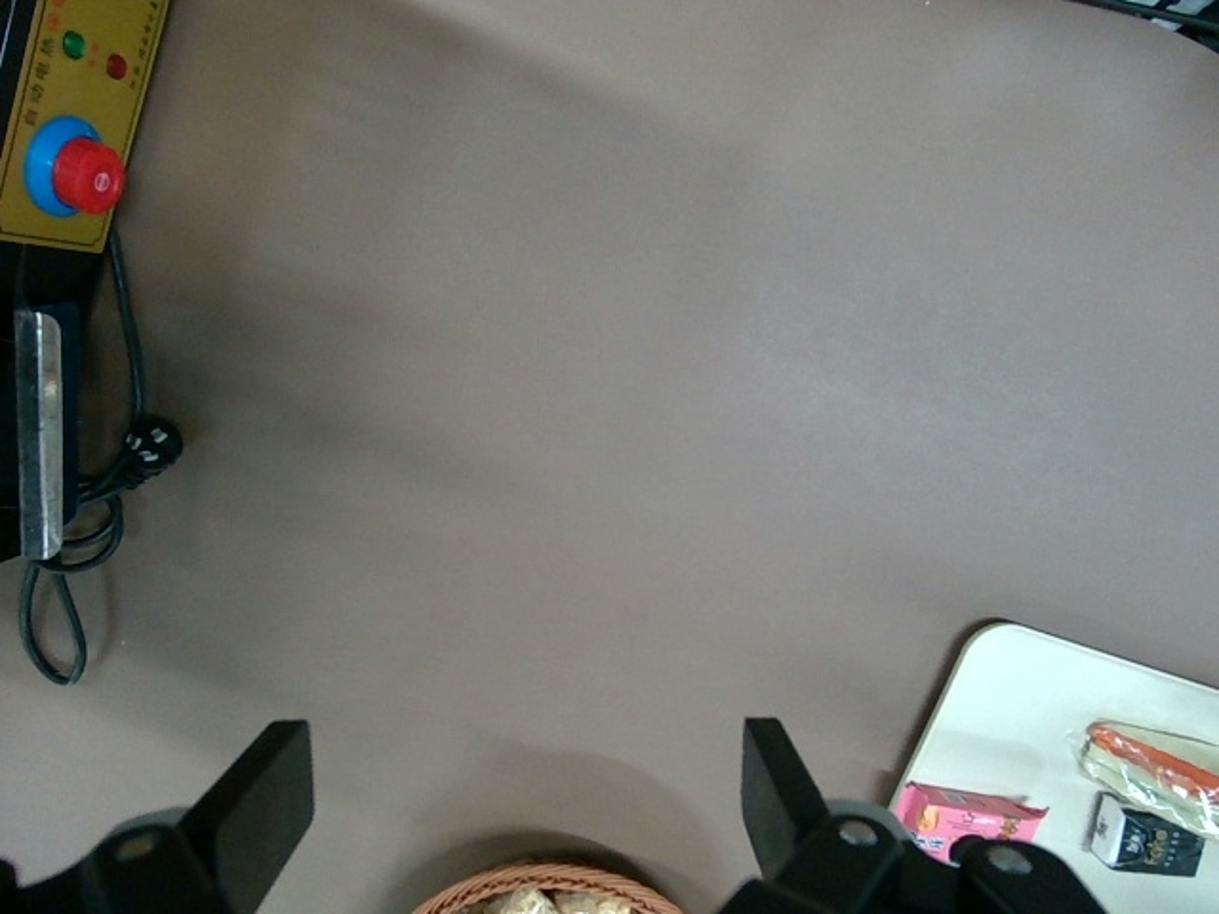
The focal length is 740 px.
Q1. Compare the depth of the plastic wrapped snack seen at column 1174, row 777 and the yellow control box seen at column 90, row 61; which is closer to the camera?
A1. the yellow control box

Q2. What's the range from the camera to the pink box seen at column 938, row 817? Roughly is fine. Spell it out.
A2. twenty-two inches

